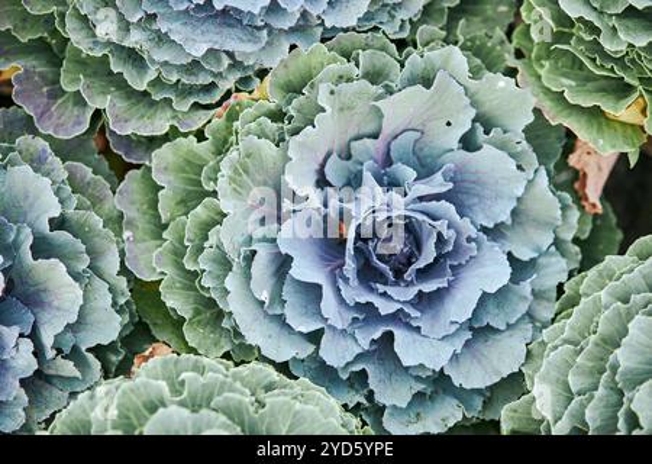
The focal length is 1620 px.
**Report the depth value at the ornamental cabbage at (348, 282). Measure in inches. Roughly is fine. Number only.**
44

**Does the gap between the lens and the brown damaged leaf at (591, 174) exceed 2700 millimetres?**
No.

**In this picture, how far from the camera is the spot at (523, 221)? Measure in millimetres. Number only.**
1135

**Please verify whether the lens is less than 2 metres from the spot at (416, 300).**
Yes.

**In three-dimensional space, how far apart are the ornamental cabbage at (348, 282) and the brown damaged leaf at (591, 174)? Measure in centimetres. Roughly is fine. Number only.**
24

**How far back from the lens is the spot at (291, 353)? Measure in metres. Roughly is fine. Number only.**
1.11

